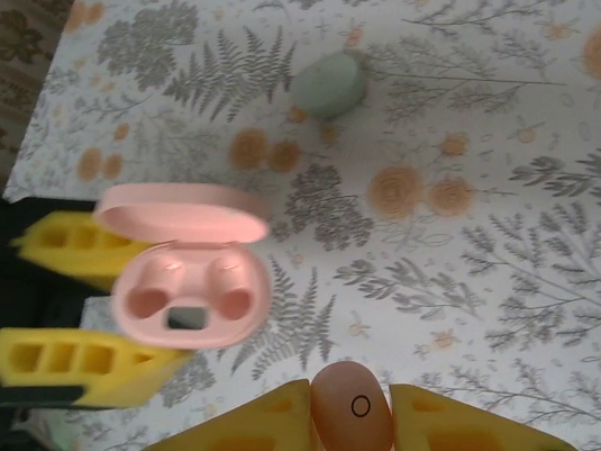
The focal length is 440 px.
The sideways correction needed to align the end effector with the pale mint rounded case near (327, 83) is 0.014 m left.
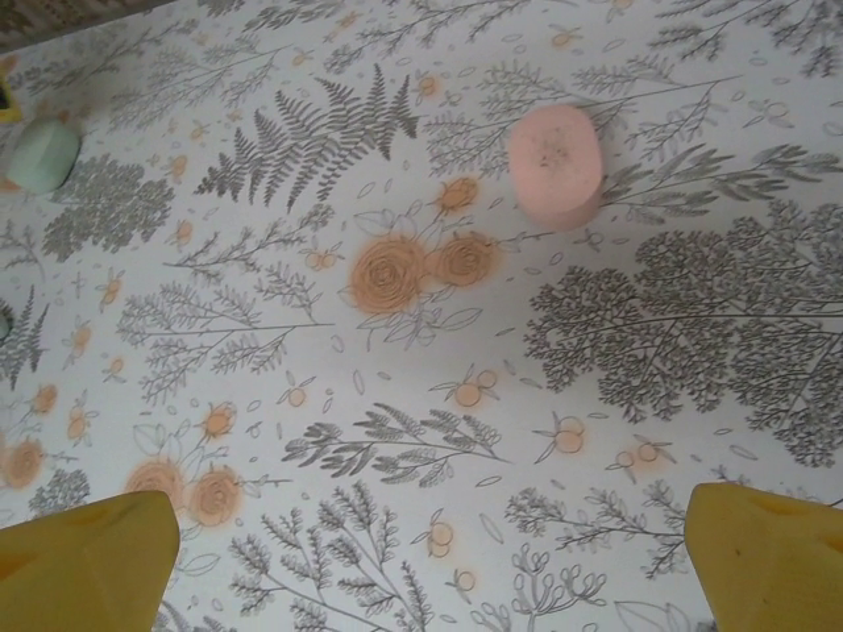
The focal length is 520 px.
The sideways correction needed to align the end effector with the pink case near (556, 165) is 0.058 m right.
